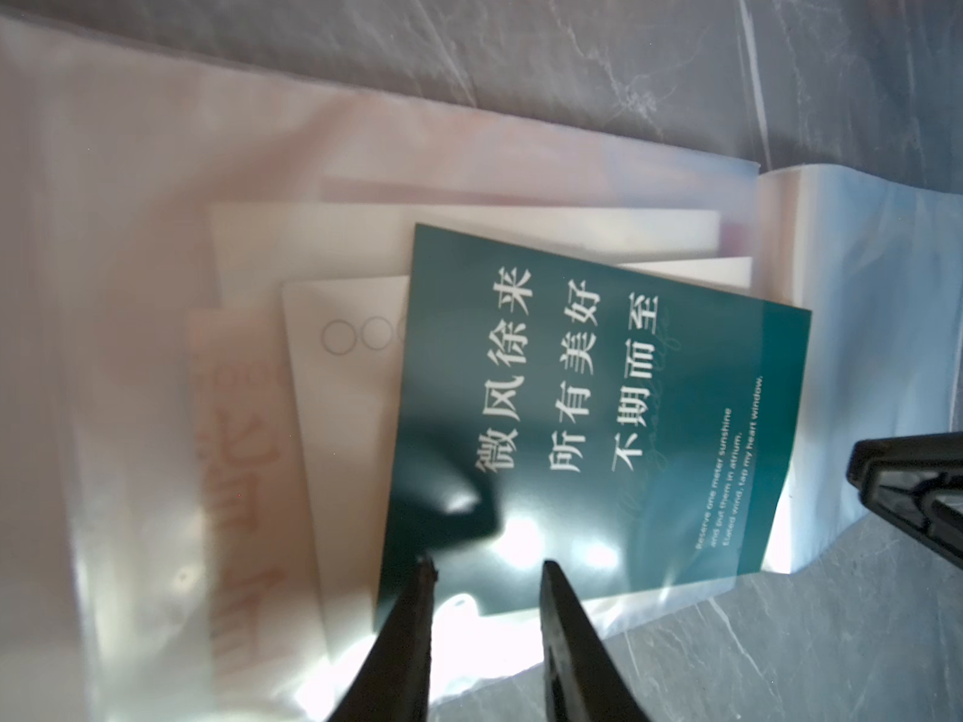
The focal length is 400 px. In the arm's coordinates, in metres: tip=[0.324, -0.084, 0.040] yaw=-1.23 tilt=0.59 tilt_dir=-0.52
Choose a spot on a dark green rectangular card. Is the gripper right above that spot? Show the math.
Dark green rectangular card: at (600, 389)
Going straight down, the gripper lands at: (468, 556)
Error right in the image ≈ 0.039 m
Error up in the image ≈ 0.039 m
Image right, in the arm's axes = (cos(yaw), sin(yaw)) = (cos(-1.23), sin(-1.23)) = (0.334, -0.942)
Image up, in the arm's axes = (-sin(yaw), cos(yaw)) = (0.942, 0.334)
Move = error right × image right + error up × image up = 0.039 × (0.334, -0.942) + 0.039 × (0.942, 0.334) = (0.050, -0.024) m
Goal = tip + move = (0.324, -0.084) + (0.050, -0.024) = (0.374, -0.108) m
Length of the move = √(0.050² + (-0.024)²) = 0.055 m
Lined up (within 0.02 m)? 0.055 ≥ 0.02, so no
